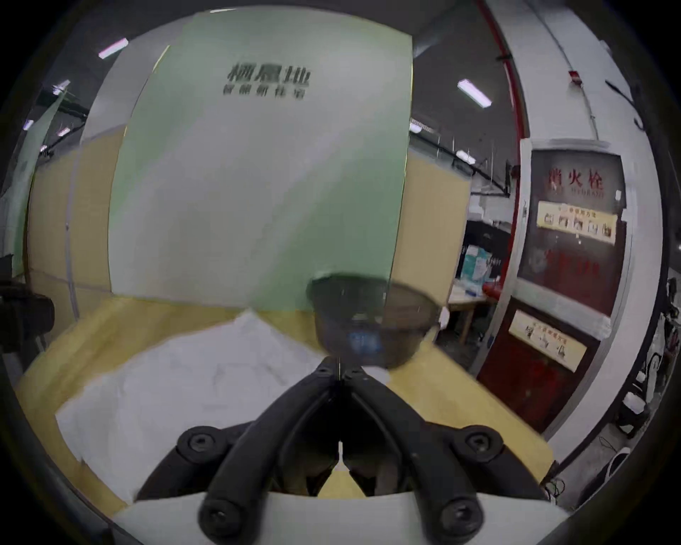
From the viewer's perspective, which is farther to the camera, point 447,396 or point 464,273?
point 464,273

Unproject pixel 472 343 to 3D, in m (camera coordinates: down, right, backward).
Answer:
(0.803, 1.492, -1.869)

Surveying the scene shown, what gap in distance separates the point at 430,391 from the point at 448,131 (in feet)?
21.201

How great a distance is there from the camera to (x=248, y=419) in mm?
250

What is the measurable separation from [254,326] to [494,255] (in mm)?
3046

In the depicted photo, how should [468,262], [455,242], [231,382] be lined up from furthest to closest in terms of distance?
[468,262], [455,242], [231,382]

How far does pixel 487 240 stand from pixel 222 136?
2.932 meters

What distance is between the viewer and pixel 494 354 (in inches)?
33.08

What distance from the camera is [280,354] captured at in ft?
1.460

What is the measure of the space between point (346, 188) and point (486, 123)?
6.733m

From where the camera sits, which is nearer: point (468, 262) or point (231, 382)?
point (231, 382)

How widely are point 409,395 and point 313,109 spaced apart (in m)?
0.874

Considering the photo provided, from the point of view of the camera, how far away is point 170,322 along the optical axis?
44.5 centimetres

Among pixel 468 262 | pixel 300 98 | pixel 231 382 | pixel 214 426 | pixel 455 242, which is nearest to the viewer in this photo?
pixel 214 426

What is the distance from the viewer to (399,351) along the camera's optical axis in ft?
1.382

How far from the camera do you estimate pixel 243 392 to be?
30.2 cm

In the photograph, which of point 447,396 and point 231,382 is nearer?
point 231,382

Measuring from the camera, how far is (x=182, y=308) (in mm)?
537

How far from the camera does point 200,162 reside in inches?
18.81

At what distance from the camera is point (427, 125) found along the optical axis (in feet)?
13.785

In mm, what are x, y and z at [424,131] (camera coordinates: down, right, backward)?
(-3830, 2282, -4298)

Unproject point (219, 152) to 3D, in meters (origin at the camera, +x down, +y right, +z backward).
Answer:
(-0.382, -0.384, -0.490)

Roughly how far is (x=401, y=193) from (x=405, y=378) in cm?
61.8
